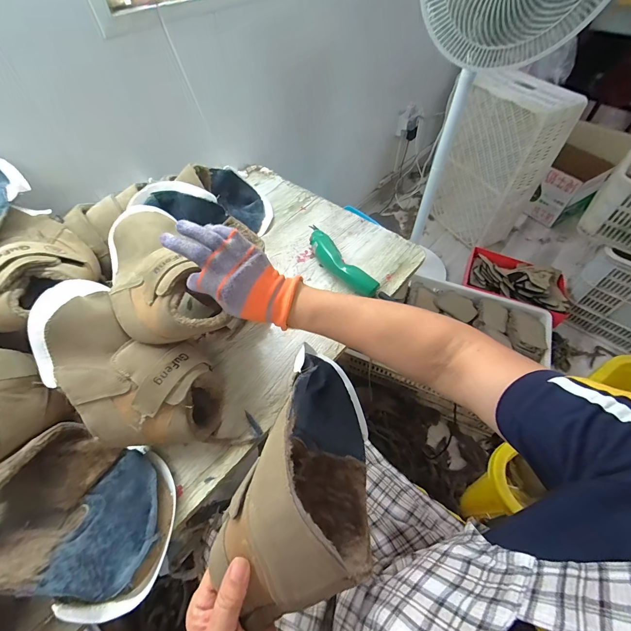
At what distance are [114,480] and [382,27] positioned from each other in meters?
1.488

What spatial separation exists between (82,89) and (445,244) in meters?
1.447

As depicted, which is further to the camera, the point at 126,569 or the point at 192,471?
the point at 192,471

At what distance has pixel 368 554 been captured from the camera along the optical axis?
0.315m

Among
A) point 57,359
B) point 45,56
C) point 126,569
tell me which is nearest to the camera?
point 126,569

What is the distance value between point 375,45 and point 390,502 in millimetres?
1445

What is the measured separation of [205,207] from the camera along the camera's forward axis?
592 mm

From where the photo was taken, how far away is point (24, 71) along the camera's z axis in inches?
21.60

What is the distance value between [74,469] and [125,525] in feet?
0.368

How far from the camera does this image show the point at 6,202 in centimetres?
48.6

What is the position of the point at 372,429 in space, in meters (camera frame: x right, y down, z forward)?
(0.171, 0.343, 0.934)

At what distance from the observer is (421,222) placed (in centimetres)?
118.1

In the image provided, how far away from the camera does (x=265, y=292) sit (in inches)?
14.87

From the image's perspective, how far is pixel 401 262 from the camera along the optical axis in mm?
703

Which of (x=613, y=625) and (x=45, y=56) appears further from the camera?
(x=45, y=56)

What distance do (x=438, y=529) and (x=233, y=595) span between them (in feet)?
1.032

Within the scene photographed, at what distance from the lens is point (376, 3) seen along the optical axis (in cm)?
102.2

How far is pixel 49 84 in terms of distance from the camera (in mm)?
576

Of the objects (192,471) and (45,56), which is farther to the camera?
(45,56)

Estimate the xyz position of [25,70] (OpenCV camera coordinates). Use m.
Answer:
(-0.511, -0.432, 0.549)

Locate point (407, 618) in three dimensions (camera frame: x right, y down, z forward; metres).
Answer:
(0.068, 0.223, 0.229)

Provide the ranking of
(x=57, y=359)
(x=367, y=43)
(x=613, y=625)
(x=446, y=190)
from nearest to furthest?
(x=613, y=625), (x=57, y=359), (x=367, y=43), (x=446, y=190)

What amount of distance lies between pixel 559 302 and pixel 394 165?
43.74 inches
